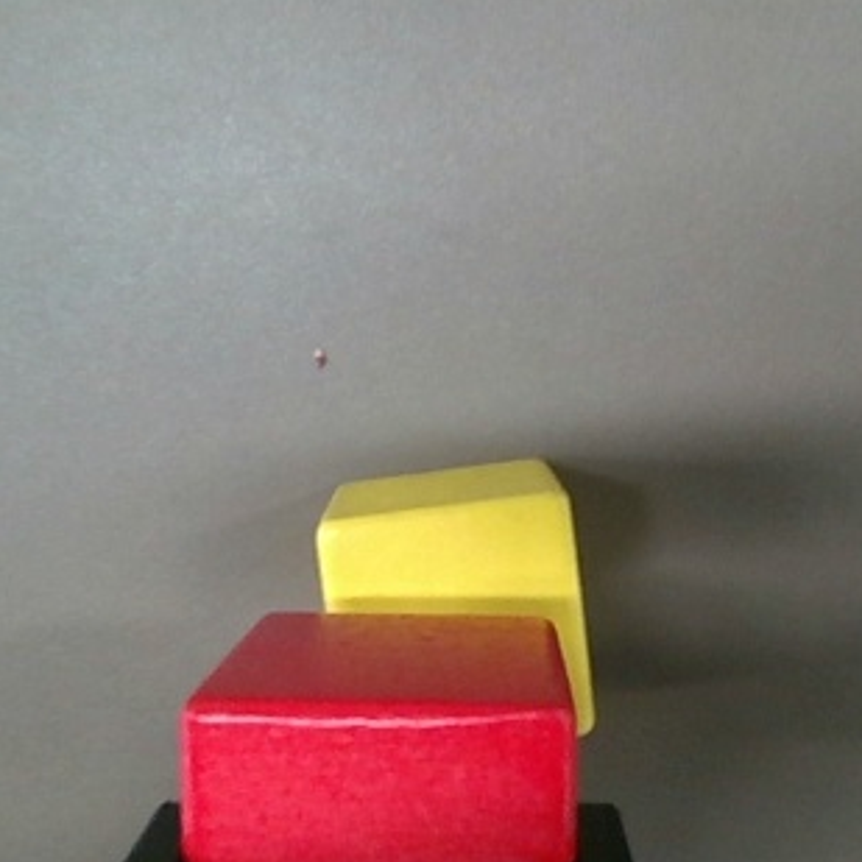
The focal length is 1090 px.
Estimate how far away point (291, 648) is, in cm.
16.8
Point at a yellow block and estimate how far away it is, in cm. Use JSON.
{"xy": [453, 539], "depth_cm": 20.7}
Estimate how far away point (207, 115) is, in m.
0.238
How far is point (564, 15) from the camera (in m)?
0.235
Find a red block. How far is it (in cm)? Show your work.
Location: (377, 762)
Edge pixels: (185, 834), (572, 844)
Span in the image = √((572 − 185)² + (844 − 834)²) = 387 px
True span ≈ 5.1 cm
Distance from the camera = focal length × true span ÷ span in the image = 1090 × 5.1 ÷ 387 = 14.4 cm
